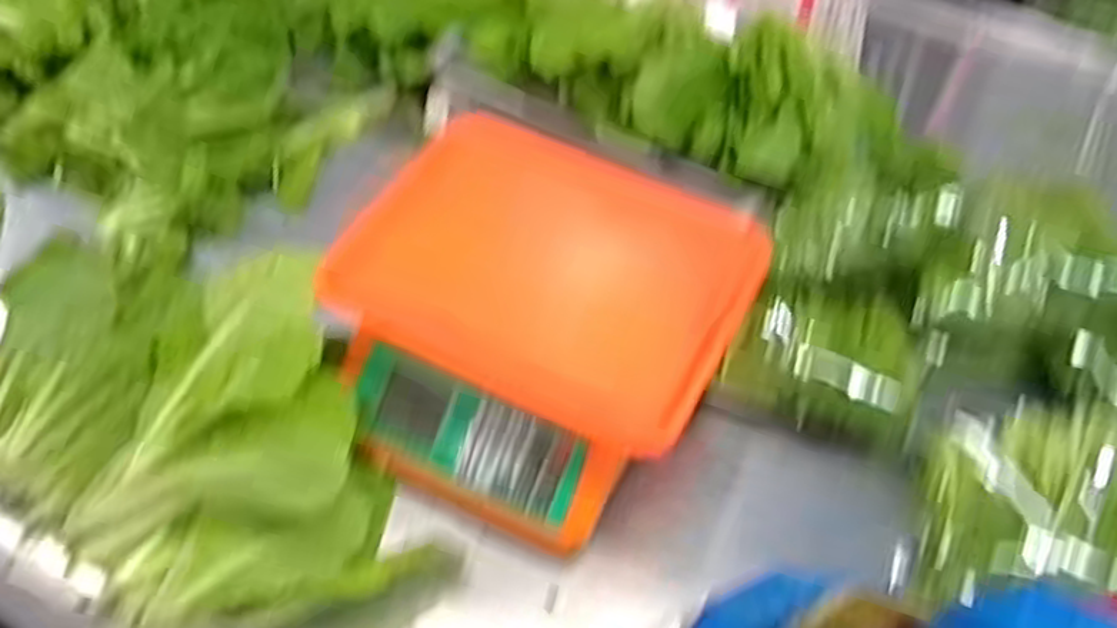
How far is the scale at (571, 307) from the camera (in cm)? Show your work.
Edge pixels: (338, 235), (694, 413)
Physical size ≈ 30.7 cm
Size in the image = √((694 - 338)² + (413 - 235)²) = 398 px
Focal length ≈ 980 px
Depth = focal length × physical size / size in the image = 980 × 30.7 / 398 = 75.6 cm
